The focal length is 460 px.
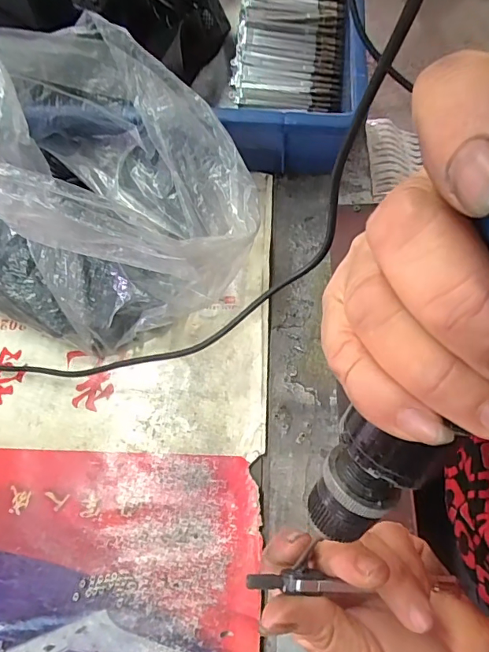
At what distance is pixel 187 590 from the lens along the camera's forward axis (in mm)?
308

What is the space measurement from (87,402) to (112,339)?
0.180 feet

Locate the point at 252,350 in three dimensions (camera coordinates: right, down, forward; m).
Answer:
(0.007, 0.020, 0.375)

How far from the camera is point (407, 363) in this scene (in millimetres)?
111

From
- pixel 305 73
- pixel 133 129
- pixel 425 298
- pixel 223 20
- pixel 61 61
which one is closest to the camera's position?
pixel 425 298

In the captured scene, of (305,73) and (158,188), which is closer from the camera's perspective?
(158,188)

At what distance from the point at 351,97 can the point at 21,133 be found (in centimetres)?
26.8

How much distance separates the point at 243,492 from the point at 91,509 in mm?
113

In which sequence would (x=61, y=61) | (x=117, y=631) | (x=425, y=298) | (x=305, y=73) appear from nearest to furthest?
(x=425, y=298) < (x=117, y=631) < (x=61, y=61) < (x=305, y=73)

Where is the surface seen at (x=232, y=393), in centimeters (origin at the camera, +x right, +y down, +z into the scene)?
(-0.9, 5.4, 36.2)

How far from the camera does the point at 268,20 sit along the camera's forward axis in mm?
421

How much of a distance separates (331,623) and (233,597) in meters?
0.133

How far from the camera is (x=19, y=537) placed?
330 mm

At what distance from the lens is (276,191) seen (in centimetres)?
43.7

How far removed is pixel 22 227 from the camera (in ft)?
1.082

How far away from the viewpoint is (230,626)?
0.297 m

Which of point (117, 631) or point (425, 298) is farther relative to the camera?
point (117, 631)

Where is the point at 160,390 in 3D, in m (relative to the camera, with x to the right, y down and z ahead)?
(-0.068, 0.053, 0.367)

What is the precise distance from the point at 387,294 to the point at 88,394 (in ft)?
1.019

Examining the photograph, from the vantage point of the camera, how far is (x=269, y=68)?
428mm

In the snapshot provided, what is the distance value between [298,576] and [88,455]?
20.9cm

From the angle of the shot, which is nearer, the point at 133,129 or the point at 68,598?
the point at 68,598

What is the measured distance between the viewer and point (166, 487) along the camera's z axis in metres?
0.337
